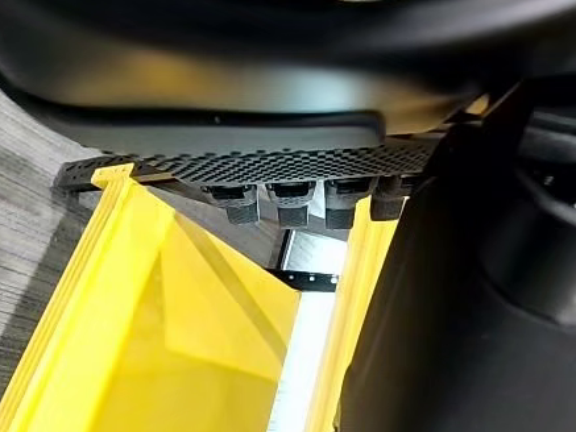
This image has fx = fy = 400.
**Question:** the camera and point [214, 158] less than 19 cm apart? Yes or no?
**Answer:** yes

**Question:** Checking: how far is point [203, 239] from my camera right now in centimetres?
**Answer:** around 65.5 cm

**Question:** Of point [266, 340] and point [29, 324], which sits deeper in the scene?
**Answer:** point [266, 340]

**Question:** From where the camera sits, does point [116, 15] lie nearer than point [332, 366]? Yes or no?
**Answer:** yes

